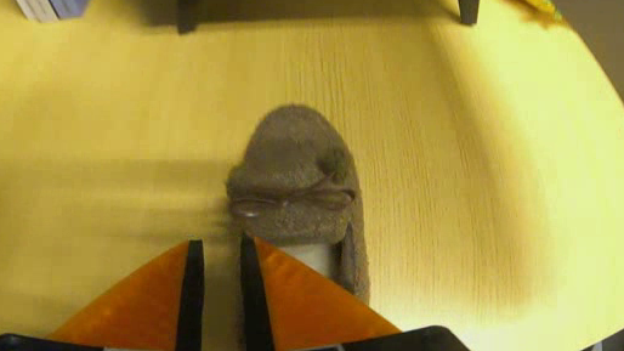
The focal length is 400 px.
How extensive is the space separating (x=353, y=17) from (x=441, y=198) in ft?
0.79

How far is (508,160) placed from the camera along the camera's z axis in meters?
0.32

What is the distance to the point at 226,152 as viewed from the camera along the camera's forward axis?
1.024 feet

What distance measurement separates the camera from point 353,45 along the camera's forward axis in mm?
375

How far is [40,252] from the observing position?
0.25m

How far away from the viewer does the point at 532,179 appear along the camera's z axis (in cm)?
31.1

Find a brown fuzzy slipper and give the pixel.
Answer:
(299, 181)

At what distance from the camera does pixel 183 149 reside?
1.021 ft

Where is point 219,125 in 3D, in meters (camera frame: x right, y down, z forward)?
(-0.078, -0.047, 0.325)

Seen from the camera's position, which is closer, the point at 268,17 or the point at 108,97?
the point at 108,97

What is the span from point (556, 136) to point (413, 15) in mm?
218

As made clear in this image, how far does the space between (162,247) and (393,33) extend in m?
0.32

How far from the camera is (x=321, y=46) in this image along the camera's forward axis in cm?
37.3

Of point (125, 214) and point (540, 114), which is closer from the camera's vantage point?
point (125, 214)

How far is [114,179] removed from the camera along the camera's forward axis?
0.29 m

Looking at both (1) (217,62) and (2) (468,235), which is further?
(1) (217,62)

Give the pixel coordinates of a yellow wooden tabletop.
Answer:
(62, 145)

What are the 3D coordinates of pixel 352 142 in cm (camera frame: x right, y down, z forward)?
(3.3, -2.9, 32.0)

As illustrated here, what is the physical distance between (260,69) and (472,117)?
0.20 metres
